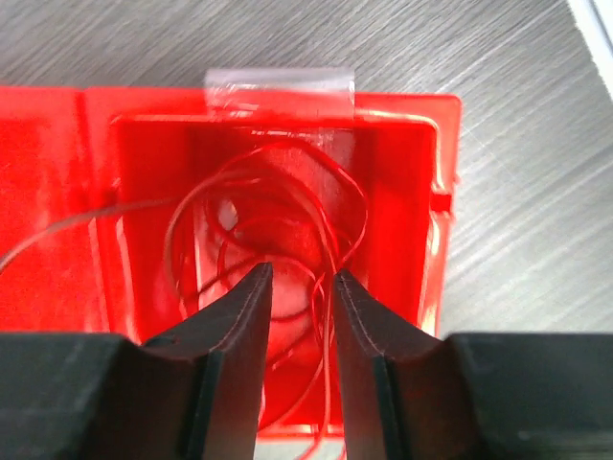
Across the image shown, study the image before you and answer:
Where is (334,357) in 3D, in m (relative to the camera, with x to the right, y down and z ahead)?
(0.015, 0.074, 0.215)

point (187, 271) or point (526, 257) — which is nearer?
point (187, 271)

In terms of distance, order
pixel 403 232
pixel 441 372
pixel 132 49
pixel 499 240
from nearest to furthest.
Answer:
pixel 441 372 → pixel 403 232 → pixel 132 49 → pixel 499 240

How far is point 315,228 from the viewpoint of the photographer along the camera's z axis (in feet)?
0.672

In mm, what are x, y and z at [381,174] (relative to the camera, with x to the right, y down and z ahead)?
(37, -27, 189)

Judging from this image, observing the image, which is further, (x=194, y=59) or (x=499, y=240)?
(x=499, y=240)

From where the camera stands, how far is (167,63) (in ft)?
0.611

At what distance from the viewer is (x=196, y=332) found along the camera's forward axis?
81 millimetres

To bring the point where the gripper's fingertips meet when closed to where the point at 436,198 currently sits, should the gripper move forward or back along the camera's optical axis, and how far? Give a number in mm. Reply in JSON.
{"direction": "back", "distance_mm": 22}

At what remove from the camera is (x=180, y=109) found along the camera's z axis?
0.381 ft

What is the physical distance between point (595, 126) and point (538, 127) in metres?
0.032

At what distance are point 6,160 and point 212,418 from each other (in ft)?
0.367

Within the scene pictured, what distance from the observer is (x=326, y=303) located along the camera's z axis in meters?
0.213

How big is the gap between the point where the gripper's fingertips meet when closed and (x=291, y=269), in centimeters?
6.3

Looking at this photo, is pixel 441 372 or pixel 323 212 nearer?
pixel 441 372

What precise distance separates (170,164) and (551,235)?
21.2cm

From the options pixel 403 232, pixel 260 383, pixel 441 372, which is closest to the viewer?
pixel 441 372

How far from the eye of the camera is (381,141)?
7.40 inches

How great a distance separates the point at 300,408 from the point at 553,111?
0.210 meters

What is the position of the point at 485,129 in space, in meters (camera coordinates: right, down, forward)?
(0.096, -0.054, 0.201)

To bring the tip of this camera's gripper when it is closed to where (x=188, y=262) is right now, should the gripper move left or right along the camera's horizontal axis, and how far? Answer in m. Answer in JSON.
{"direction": "left", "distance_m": 0.059}

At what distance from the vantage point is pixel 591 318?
0.233m

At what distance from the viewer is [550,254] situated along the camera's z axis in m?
0.221

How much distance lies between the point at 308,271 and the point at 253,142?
7.6 centimetres

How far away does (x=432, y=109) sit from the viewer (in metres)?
0.120

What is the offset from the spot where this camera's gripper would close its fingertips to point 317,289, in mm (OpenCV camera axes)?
(8, 16, 64)
